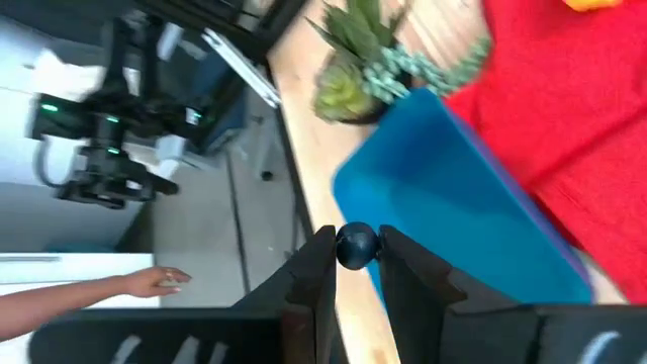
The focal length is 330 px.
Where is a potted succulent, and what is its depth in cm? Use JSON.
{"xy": [354, 31], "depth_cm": 28.6}
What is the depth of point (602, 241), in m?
0.211
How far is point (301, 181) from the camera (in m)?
0.458
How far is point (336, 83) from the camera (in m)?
0.317
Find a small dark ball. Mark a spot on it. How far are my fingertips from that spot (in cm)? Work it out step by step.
Where the fingertips would meet: pixel (361, 238), depth ~ 10.9 cm
Small dark ball: pixel (358, 241), depth ~ 9.9 cm
Forward = object depth - fingertip depth = 9.9 - 10.9 = -1.0 cm
Right of the fingertips ~ -0.2 cm
Down from the fingertips ~ -0.1 cm
Total distance = sqrt(forward**2 + right**2 + down**2) = sqrt((-1.0)**2 + (-0.2)**2 + (-0.1)**2) = 1.0 cm
